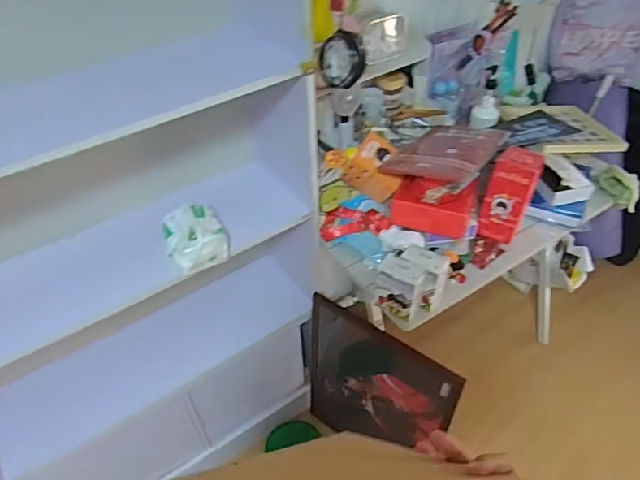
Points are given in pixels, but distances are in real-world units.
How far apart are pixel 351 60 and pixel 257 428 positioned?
1.086m

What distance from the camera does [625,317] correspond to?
5.489ft

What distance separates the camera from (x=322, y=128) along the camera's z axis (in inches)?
48.04

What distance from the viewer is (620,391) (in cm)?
161.7

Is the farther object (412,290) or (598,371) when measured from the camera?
(598,371)

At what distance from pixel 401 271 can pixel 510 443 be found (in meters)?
0.970

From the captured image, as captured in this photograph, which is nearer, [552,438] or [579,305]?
[552,438]

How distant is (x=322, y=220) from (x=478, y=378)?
102.9 cm

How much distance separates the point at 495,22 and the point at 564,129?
0.339 metres

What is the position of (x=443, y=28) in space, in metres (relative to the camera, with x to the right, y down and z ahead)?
(0.329, -0.566, 1.324)

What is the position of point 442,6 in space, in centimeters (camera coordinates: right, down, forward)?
(31.8, -60.5, 128.8)

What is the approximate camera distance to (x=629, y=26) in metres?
1.528

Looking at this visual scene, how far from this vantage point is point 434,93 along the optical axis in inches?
52.26

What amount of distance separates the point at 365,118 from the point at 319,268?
0.681 meters

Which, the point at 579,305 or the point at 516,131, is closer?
the point at 516,131

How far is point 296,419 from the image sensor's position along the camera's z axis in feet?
4.998

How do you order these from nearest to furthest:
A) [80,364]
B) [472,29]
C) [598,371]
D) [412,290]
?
[412,290]
[80,364]
[472,29]
[598,371]

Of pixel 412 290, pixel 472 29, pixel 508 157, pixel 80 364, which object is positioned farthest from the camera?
pixel 472 29

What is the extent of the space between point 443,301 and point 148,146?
2.314 ft

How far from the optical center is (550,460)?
1508 millimetres

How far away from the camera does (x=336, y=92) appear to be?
1112 millimetres

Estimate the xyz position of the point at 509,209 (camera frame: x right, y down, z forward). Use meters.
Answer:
(0.402, -0.066, 1.049)

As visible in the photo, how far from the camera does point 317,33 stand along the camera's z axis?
2.560 ft
